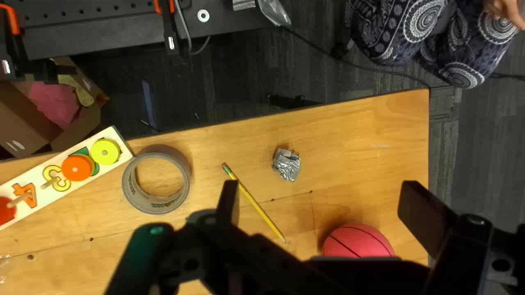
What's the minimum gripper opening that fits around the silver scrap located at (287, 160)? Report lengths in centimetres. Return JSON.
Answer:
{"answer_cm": 4.5}
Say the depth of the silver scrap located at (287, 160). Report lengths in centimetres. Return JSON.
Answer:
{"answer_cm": 47.5}
